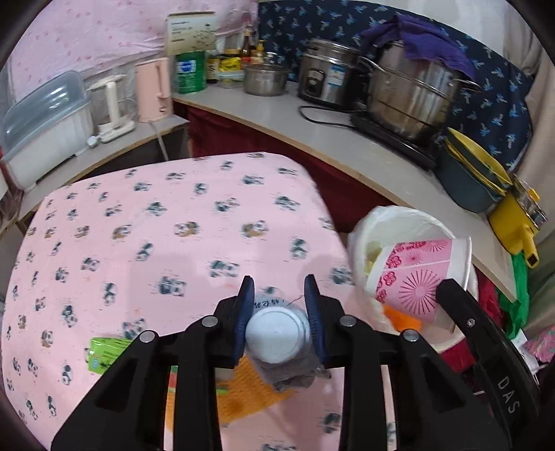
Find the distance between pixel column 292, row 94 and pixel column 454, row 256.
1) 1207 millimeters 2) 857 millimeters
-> 2
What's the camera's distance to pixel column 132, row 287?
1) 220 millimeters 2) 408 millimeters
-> 1
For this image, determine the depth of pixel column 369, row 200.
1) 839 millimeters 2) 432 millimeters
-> 2
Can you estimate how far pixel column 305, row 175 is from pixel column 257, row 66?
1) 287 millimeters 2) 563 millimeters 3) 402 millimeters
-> 2
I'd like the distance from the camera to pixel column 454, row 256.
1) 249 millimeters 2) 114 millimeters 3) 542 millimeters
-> 2
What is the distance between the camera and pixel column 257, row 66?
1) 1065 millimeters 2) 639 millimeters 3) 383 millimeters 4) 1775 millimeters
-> 2
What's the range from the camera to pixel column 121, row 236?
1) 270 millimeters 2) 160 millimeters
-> 1
